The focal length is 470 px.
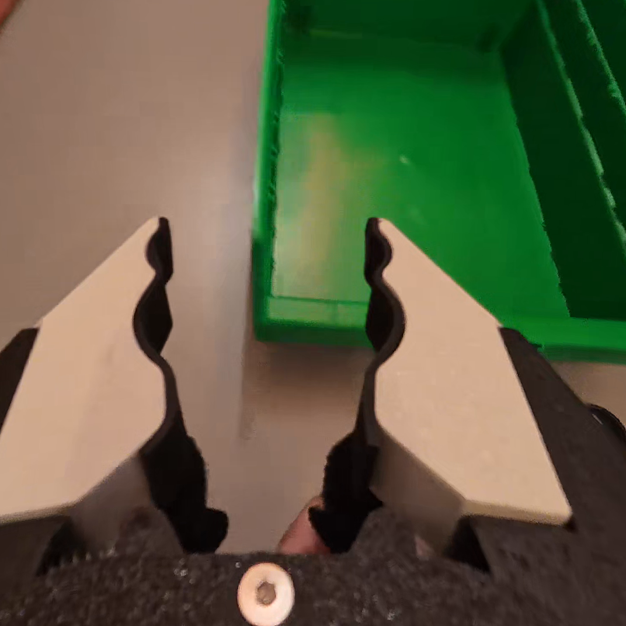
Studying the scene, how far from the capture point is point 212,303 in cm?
27.1

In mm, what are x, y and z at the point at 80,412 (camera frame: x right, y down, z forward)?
(-37, 15, 73)

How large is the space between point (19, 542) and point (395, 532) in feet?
0.15

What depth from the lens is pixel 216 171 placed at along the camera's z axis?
0.31 meters

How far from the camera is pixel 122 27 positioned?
0.34 m

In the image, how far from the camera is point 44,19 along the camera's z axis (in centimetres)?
33.4

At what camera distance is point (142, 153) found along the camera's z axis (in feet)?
0.99

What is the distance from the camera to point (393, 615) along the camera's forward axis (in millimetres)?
52

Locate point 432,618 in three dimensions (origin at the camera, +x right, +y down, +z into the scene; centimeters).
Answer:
(1.2, 3.0, 5.2)

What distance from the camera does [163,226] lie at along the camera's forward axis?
4.83 inches

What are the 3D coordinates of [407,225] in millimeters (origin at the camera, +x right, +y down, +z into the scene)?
(60, -61, 313)

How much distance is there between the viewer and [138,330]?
3.49 inches

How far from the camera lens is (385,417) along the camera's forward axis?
0.251 feet
